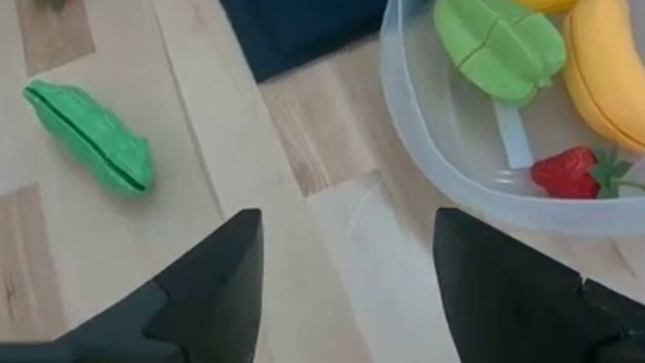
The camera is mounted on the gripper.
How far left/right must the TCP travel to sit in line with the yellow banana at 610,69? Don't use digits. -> right fourteen centimetres
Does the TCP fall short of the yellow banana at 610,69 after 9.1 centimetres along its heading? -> yes
